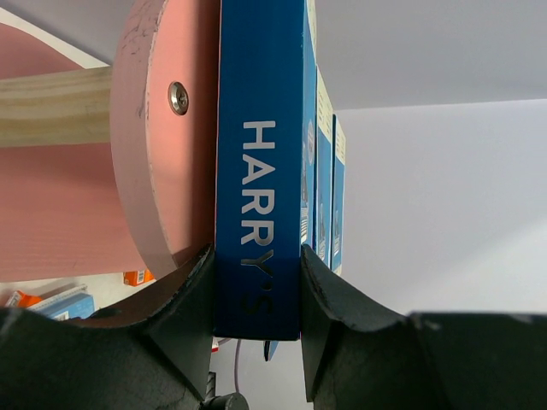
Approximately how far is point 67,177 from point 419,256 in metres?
0.773

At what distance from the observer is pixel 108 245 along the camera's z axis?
0.322m

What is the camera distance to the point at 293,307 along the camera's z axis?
0.408ft

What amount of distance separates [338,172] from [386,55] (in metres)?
0.305

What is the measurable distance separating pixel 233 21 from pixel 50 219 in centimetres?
22.1

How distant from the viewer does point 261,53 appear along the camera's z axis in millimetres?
128

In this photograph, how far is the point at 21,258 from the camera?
0.239 m

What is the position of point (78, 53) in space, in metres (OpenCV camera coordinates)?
(-0.298, -0.240, 0.512)

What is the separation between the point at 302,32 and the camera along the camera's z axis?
12.6 centimetres

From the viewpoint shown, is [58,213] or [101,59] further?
[101,59]

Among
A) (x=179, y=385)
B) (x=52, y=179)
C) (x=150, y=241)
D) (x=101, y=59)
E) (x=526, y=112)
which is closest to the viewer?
(x=179, y=385)

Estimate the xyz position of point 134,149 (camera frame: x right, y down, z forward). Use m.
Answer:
(-0.047, -0.020, 0.114)

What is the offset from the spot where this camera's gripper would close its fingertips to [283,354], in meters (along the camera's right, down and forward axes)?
(0.036, 0.380, 0.761)

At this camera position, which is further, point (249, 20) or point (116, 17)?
point (116, 17)

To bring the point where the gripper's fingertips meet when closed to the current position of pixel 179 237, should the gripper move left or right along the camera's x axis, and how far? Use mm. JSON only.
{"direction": "left", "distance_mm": 31}

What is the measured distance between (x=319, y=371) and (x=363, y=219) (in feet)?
2.653

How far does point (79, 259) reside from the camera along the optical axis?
0.289 meters

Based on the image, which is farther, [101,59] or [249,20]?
[101,59]

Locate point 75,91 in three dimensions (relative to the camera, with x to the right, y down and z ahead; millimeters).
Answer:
(-74, -44, 126)

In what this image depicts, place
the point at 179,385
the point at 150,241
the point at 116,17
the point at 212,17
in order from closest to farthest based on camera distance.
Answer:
the point at 179,385
the point at 150,241
the point at 212,17
the point at 116,17

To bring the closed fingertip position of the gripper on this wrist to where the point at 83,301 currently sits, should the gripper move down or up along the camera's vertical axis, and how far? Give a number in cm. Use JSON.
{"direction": "down", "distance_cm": 11.6}

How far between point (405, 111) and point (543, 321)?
88.1 centimetres

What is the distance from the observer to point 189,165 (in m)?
0.137

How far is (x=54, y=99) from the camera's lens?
12.8 centimetres

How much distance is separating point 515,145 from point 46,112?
3.023ft

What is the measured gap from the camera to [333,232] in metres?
0.376

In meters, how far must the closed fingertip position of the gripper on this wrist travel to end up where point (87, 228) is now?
0.217
